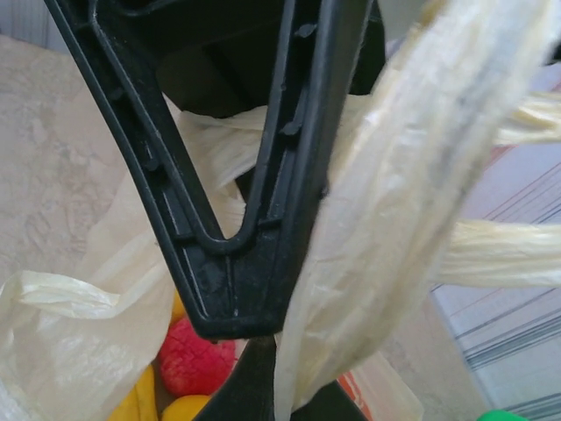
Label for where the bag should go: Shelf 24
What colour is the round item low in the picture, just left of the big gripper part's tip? Red
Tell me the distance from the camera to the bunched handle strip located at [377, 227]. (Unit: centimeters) 7.4 cm from the camera.
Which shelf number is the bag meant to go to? The bag is meant to go to shelf 24.
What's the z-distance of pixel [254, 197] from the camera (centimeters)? Its depth is about 7.2 cm.
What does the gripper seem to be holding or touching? A pale, translucent plastic bag
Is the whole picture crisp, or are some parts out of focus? Some parts are out of focus, including the upper part of the plastic strip close to the camera.
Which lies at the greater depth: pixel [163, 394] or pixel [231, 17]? The farther one is pixel [163, 394].
